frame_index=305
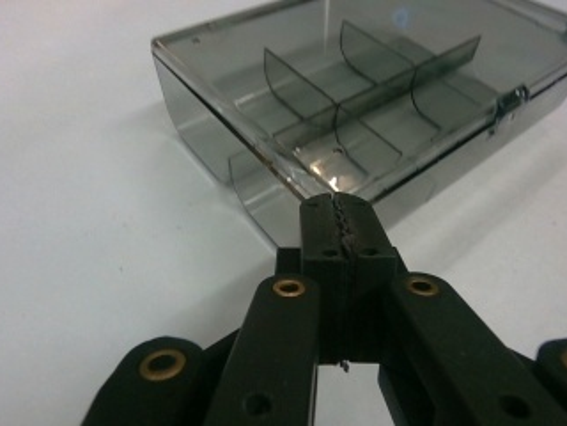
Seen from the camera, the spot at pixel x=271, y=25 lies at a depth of twenty centimetres.
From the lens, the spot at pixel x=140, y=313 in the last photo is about fifteen centimetres away.
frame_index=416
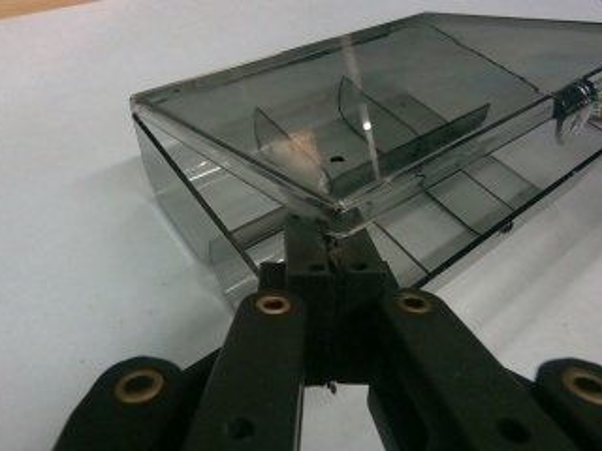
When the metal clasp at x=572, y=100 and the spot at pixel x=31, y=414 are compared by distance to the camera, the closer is the spot at pixel x=31, y=414.
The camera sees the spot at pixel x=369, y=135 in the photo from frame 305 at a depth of twenty-one centimetres.
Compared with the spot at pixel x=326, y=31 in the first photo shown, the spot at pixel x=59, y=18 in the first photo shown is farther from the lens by five centimetres.
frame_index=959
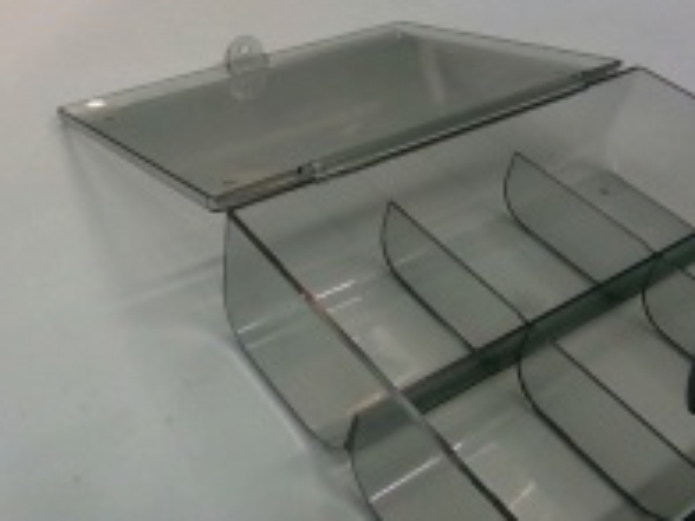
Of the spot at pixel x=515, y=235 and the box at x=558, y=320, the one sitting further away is the spot at pixel x=515, y=235.
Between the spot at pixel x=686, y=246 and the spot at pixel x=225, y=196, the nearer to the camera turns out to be the spot at pixel x=225, y=196.
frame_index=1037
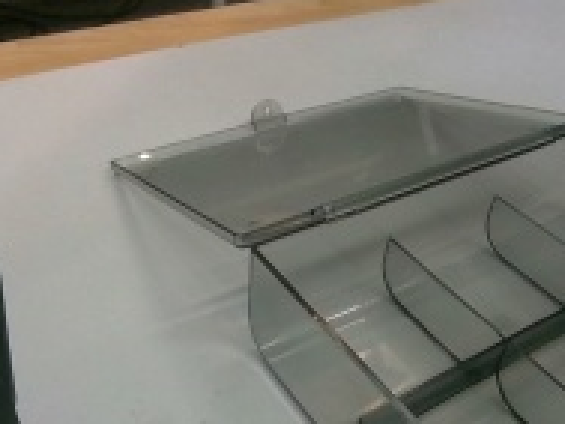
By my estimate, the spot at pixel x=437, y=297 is twenty-six centimetres from the camera.
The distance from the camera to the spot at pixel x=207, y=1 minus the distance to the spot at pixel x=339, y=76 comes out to one hundred forty-five centimetres.
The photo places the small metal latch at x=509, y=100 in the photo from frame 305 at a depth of fifteen centimetres.
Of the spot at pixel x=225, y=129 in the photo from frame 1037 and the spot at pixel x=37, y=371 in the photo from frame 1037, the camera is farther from the spot at pixel x=225, y=129 in the photo from frame 1037.
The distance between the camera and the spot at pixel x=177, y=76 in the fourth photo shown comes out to thirty-nine centimetres.
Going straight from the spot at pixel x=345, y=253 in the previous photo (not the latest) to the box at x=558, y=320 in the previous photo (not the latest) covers seven centimetres.
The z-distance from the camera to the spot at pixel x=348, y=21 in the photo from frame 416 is thirty-three centimetres.
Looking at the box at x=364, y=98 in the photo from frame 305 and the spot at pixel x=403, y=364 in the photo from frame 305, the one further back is the box at x=364, y=98 in the photo from frame 305.
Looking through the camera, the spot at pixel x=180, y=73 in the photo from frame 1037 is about forty centimetres away.
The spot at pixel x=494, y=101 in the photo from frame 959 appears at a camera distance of twenty-seven centimetres.
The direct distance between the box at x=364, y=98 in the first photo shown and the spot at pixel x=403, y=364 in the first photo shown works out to sixteen centimetres.
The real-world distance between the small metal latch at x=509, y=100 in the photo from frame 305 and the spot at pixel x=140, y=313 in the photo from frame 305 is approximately seventeen centimetres.
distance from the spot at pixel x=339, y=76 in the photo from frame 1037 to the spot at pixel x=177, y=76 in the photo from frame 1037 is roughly ten centimetres
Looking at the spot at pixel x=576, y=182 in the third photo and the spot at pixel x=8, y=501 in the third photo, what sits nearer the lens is the spot at pixel x=8, y=501 in the third photo.
